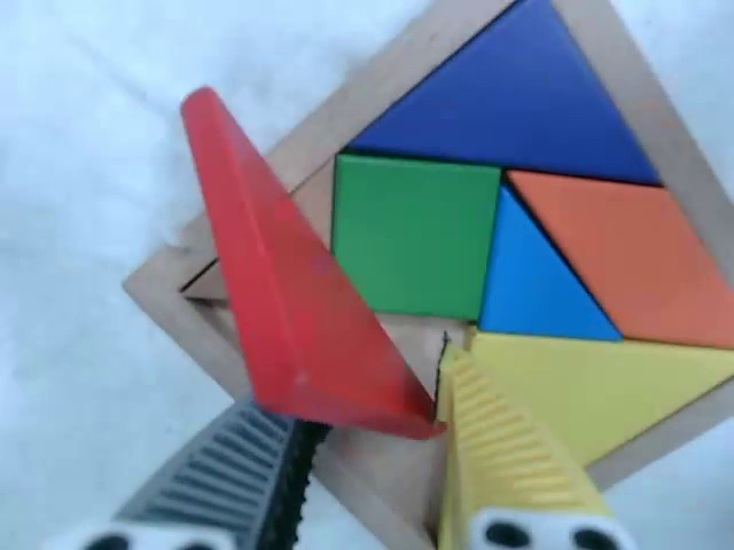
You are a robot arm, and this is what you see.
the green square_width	3.5 centimeters
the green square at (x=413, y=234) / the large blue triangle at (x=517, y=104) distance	3.4 centimeters
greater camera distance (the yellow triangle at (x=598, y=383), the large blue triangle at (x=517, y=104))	the yellow triangle
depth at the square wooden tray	10.6 centimeters
